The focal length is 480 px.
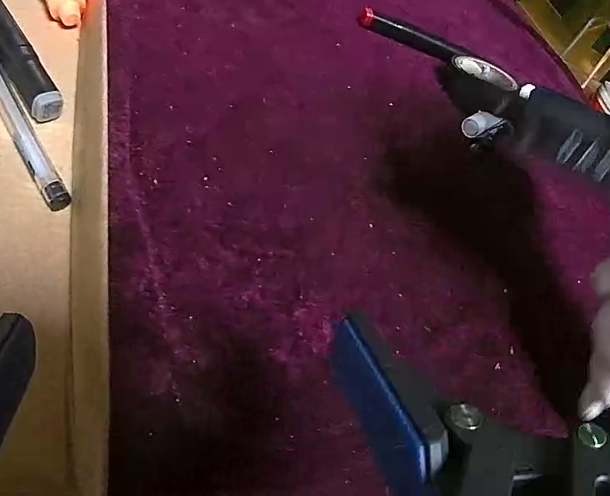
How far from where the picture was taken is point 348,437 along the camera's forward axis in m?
0.17

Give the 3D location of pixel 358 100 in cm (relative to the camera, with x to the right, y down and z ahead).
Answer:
(3.5, -8.6, 27.4)

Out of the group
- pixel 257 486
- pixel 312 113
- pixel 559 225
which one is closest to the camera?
pixel 257 486

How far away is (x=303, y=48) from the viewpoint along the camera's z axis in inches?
10.93

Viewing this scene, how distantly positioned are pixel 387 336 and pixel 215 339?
0.08 m

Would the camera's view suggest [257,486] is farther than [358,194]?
No

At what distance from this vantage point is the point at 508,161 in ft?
1.05

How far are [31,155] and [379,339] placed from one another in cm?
14.2

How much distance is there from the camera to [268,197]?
8.22 inches

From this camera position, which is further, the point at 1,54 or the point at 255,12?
the point at 255,12

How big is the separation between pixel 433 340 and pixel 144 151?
156 mm

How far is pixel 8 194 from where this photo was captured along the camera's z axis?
151 mm

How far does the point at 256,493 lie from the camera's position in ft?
0.49

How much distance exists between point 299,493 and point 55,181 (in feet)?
0.48

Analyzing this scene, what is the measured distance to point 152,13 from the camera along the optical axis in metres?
0.24

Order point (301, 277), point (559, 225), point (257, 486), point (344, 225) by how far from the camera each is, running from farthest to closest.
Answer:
point (559, 225) > point (344, 225) > point (301, 277) > point (257, 486)

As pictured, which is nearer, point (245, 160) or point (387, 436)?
point (387, 436)

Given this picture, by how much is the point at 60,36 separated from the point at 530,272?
30.0 cm

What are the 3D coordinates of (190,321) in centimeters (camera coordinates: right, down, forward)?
(-4.1, 2.7, 16.7)

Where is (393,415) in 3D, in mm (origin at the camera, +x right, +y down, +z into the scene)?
(18, 32, 86)

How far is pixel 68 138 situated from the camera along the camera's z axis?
0.17 metres

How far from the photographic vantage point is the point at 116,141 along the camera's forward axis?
7.31 inches

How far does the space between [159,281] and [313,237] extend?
0.07 meters
